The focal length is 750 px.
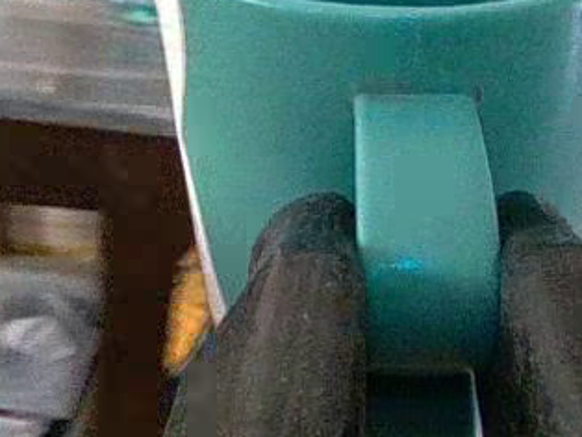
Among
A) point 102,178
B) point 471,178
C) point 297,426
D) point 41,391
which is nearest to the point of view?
point 297,426

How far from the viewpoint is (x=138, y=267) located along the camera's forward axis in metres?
0.621

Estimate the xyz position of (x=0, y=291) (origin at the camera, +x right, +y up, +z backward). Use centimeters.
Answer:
(-41.0, -10.2, -109.0)

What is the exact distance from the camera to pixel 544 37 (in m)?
0.089

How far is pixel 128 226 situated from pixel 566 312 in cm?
55.4

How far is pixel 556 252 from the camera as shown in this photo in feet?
0.240

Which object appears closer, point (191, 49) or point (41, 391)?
point (191, 49)

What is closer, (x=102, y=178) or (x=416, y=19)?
(x=416, y=19)

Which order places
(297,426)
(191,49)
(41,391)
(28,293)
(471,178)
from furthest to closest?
(28,293), (41,391), (191,49), (471,178), (297,426)

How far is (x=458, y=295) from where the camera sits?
0.074 meters

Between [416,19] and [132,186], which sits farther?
[132,186]

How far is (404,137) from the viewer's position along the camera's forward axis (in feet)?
0.276

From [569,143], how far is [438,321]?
0.046 meters

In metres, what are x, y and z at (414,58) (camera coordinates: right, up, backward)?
(0.015, 0.019, -0.087)

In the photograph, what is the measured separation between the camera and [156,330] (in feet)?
2.149

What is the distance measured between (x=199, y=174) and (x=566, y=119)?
0.057m

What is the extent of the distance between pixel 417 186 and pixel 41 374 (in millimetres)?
966

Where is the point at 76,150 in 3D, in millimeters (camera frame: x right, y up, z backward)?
(-155, 50, -551)

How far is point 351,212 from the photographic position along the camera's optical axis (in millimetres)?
87

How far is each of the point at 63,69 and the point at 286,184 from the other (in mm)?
525

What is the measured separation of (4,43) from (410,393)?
2.014 ft

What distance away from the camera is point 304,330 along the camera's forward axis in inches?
2.57

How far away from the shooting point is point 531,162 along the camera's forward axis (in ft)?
0.335
